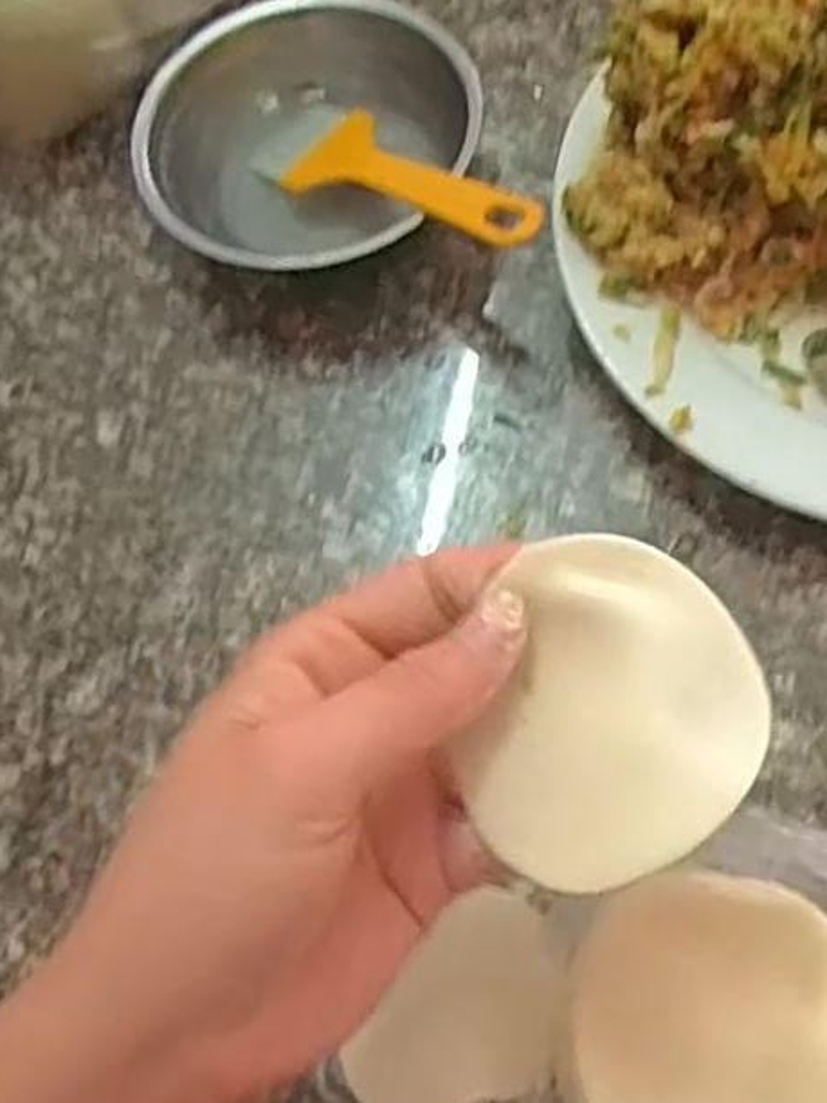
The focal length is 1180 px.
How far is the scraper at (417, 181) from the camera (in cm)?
41.3
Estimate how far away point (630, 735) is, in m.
0.229
